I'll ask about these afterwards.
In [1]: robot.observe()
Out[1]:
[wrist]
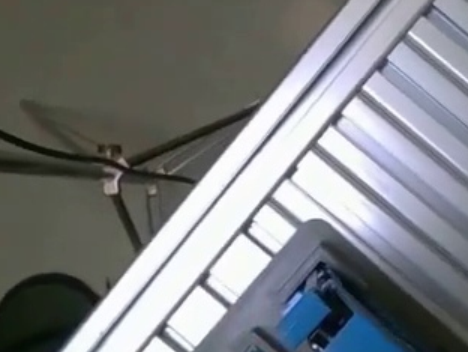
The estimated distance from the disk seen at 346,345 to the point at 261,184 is 174 millimetres.
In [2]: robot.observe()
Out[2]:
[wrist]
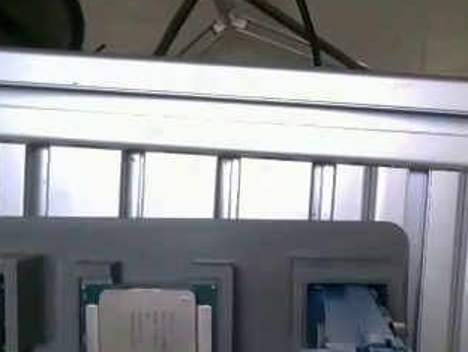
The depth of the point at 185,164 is 252 millimetres.
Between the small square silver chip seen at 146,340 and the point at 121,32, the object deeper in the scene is the point at 121,32.
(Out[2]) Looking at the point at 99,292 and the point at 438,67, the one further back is the point at 438,67.
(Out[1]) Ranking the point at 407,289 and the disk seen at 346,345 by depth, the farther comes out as the point at 407,289.
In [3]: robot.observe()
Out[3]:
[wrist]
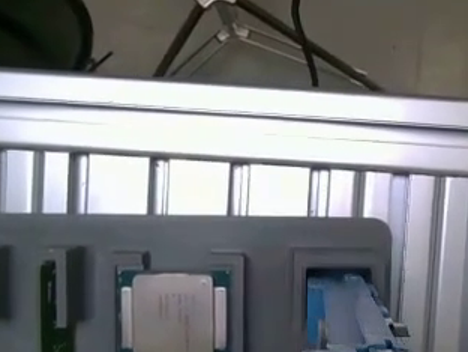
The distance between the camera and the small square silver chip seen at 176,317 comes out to 274 millimetres.
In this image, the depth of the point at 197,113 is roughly 300 millimetres.
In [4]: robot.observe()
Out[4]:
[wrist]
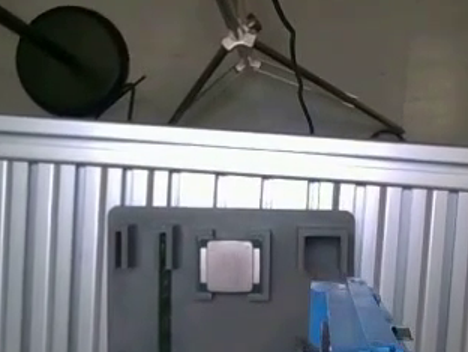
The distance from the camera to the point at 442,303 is 487 millimetres.
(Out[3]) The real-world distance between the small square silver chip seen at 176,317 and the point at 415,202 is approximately 129 millimetres.
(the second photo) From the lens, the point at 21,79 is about 260 millimetres away.
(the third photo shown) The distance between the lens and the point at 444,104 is 291 millimetres.
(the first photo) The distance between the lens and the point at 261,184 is 344 millimetres.
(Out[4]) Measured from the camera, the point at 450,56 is 1317 millimetres away.
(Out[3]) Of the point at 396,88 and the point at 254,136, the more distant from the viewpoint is the point at 396,88.
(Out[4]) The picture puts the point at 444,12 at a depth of 1326 millimetres.
